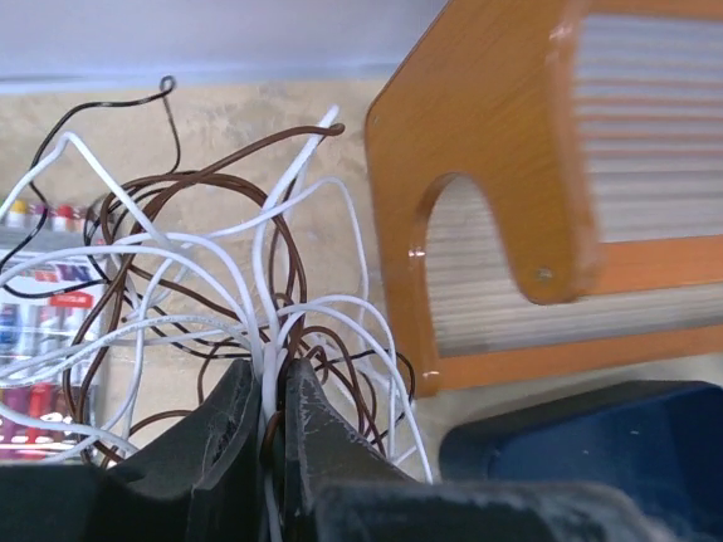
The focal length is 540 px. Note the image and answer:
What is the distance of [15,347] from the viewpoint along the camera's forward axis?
26.8 centimetres

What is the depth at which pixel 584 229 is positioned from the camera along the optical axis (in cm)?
20.2

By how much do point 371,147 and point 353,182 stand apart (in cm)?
2.6

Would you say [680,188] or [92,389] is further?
[680,188]

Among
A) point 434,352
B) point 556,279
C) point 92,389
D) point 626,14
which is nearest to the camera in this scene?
point 556,279

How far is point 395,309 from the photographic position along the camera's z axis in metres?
0.346

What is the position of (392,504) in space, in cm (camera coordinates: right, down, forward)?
(0.2, 1.4, 3.2)

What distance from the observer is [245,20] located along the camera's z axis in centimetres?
30.3

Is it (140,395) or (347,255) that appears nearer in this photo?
(140,395)

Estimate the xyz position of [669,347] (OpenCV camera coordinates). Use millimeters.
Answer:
(215, 54, 402)

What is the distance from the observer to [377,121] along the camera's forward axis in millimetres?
352

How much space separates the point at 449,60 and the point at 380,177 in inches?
3.95

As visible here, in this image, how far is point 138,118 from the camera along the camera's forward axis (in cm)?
32.5

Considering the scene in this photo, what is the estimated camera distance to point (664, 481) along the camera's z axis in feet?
1.328

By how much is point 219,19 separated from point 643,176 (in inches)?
13.53

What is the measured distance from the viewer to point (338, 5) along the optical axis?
0.309 m

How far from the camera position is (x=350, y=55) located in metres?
0.365

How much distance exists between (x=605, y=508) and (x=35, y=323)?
1.006 feet

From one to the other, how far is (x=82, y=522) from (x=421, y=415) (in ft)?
1.109

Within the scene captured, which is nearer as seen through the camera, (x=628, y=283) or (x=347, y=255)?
(x=628, y=283)

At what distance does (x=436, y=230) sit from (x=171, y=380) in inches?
7.89

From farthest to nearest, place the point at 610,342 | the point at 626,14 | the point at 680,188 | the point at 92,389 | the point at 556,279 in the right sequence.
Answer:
the point at 680,188 → the point at 610,342 → the point at 92,389 → the point at 626,14 → the point at 556,279

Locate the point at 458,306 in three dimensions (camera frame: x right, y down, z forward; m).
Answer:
(0.064, 0.024, 0.375)
